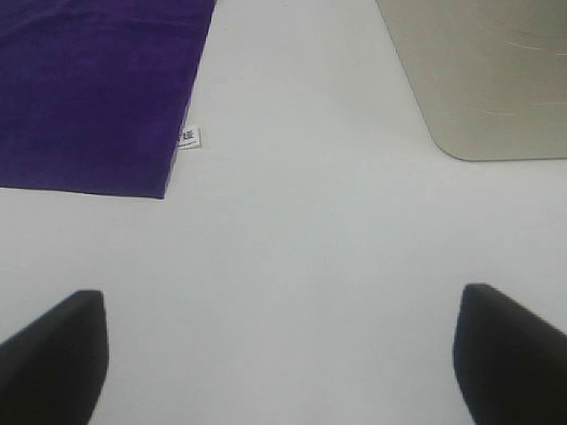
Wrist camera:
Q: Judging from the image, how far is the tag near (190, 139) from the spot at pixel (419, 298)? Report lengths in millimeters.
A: 233 mm
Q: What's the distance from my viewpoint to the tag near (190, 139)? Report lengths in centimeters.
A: 47.2 cm
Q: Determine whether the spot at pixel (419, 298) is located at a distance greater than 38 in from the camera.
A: no
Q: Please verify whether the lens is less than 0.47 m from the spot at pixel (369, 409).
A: yes
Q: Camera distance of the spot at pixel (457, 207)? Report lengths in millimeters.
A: 448 mm
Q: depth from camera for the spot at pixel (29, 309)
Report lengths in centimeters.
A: 36.8 cm
